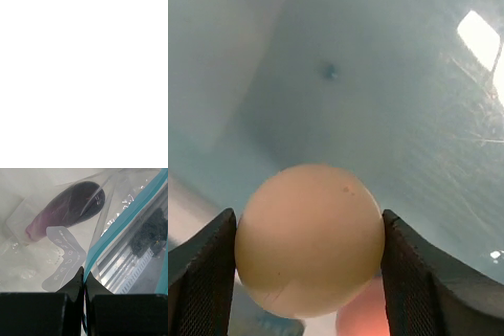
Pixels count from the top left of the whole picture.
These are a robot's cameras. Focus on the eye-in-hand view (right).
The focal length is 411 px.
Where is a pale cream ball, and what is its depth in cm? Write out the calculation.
Location: (309, 239)
Endpoints: (252, 296), (363, 185)
Apparent size = √((363 − 252)² + (296 − 185)²) = 157 px
Physical size ≈ 5.1 cm
Depth = focal length × physical size / apparent size = 411 × 5.1 / 157 = 13.4 cm
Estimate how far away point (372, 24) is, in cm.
16.4
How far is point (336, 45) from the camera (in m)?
0.170
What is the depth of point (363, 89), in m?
0.175
